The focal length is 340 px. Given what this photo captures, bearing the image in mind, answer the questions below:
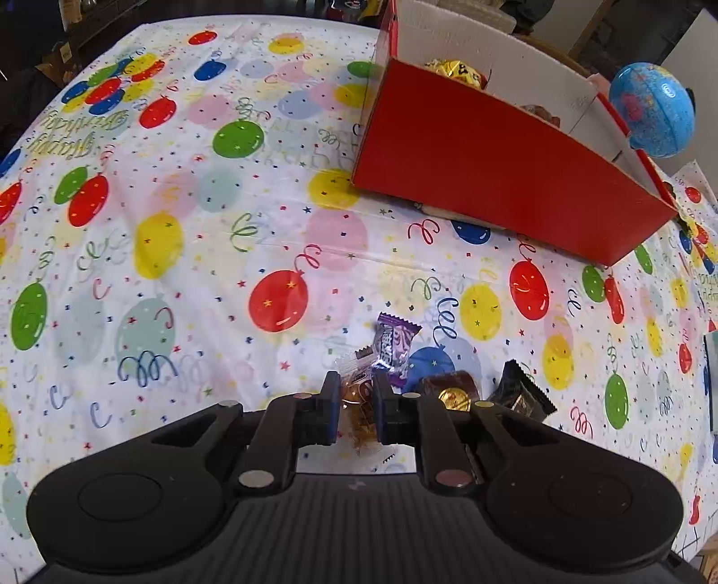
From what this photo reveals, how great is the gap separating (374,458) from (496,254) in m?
0.18

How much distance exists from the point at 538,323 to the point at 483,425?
0.633 ft

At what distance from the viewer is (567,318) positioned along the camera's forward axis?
0.25 metres

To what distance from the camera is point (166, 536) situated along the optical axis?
0.129 ft

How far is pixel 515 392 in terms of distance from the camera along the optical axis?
0.627 feet

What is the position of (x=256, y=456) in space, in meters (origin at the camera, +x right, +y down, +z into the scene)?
(-0.022, 0.036, 0.068)

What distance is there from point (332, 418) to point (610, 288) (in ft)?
1.08

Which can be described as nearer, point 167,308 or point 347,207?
point 167,308

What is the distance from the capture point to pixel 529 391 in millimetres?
192

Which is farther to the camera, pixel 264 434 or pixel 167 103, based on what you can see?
pixel 167 103

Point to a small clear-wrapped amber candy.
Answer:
(356, 406)

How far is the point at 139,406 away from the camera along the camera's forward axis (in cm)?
16.2

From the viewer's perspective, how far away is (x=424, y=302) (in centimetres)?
22.7

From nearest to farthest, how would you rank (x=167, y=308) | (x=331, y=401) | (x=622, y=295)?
(x=331, y=401) → (x=167, y=308) → (x=622, y=295)

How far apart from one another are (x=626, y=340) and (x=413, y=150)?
0.928ft

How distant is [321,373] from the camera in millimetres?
195

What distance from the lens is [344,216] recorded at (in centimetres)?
23.9

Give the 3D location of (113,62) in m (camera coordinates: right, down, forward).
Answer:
(-0.324, -0.318, 0.273)
